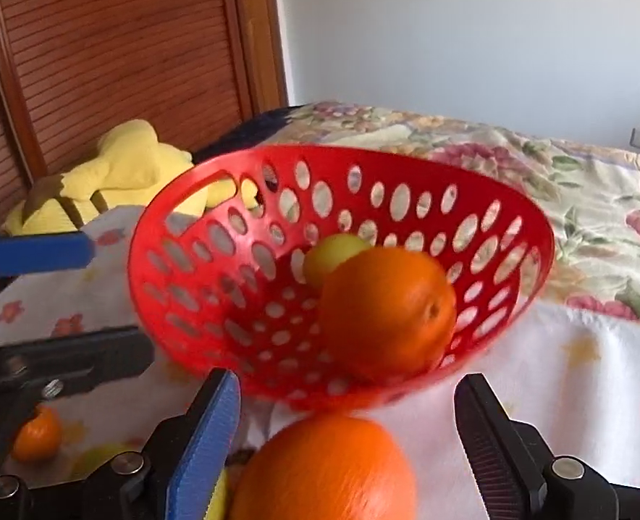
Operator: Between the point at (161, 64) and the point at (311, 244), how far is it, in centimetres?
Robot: I get 87.7 cm.
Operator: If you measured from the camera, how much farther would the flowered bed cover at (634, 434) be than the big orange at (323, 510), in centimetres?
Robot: 6.3 cm farther.
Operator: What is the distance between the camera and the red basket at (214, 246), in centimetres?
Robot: I'd estimate 31.6 cm.
